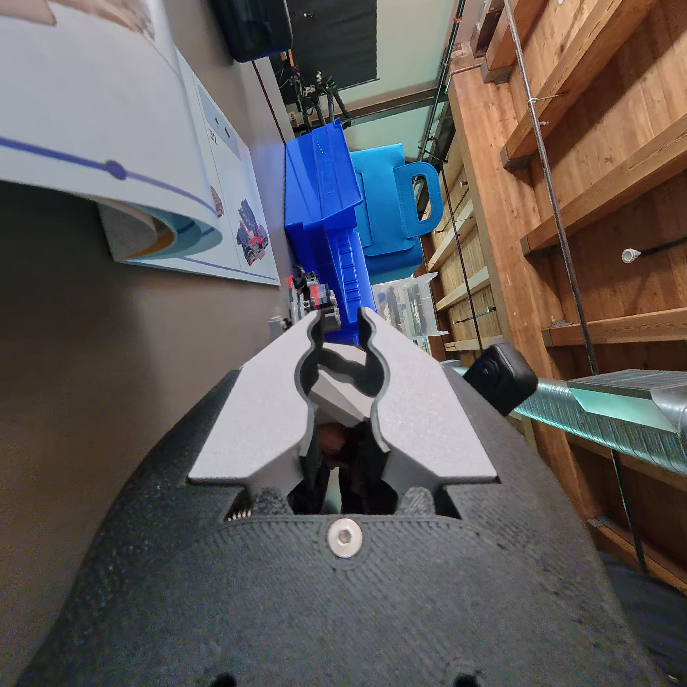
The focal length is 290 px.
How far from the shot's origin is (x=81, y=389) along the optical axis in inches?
2.87

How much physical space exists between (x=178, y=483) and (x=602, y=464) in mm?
4836

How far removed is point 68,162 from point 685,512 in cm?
432.2

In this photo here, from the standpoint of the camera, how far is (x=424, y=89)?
4556 mm

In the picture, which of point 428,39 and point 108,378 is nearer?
point 108,378

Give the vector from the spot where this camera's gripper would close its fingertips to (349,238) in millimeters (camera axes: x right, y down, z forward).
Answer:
(13, -217, 487)

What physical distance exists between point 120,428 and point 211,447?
3.3 cm

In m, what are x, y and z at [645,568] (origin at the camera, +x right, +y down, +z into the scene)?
(2.565, 1.908, 2.450)

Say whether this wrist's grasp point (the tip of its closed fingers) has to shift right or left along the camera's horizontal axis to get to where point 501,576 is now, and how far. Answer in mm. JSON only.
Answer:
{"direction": "right", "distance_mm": 25}

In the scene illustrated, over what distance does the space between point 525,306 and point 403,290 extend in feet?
8.80

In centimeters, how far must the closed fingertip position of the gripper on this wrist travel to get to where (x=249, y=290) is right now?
8.5

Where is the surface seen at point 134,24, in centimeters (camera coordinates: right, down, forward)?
(-4.4, -6.7, 6.1)

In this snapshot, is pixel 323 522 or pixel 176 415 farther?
pixel 176 415

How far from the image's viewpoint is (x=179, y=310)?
0.12 m

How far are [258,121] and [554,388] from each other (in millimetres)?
3160

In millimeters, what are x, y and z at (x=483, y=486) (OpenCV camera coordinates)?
(30, 31, 62)

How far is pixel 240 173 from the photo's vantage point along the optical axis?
0.741ft

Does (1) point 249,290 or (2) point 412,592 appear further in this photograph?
(1) point 249,290

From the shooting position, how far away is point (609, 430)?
206.6 centimetres

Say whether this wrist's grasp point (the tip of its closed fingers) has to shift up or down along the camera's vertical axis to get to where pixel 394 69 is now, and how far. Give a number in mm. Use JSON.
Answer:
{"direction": "up", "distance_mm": 3881}

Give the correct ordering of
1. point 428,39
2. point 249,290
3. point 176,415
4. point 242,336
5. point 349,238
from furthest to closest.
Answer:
1. point 428,39
2. point 349,238
3. point 249,290
4. point 242,336
5. point 176,415

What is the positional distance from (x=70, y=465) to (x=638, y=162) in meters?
3.37

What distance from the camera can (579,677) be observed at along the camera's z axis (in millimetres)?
37

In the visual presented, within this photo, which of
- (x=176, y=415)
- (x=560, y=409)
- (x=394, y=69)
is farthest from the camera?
(x=394, y=69)

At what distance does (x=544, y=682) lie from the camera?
3.7cm

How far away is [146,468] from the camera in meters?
0.07

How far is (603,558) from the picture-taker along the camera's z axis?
32.0cm
